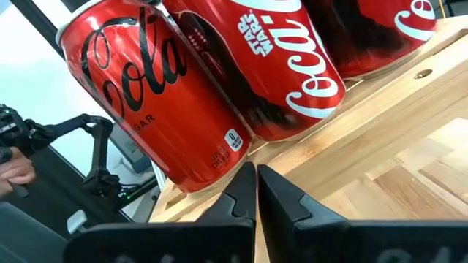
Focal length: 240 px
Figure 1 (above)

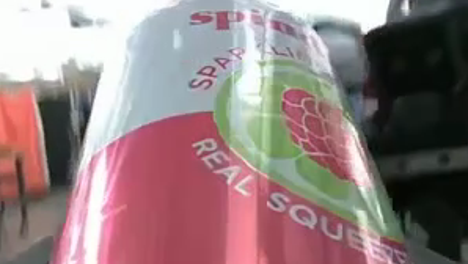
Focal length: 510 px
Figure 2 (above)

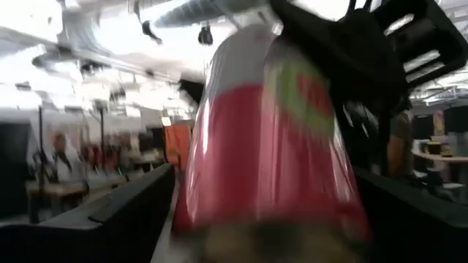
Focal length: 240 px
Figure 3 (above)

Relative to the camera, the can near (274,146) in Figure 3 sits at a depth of 8 cm.
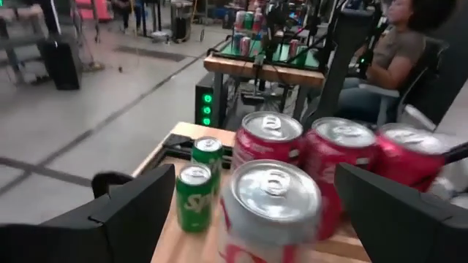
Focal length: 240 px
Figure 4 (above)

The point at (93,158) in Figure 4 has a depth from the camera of 187 cm.
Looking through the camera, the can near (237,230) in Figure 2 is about 8 cm away.
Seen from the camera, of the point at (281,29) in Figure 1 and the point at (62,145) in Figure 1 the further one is the point at (62,145) in Figure 1.
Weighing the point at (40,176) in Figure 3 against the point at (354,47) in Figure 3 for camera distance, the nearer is the point at (354,47) in Figure 3.
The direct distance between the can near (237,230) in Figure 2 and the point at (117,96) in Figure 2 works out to 4 cm.
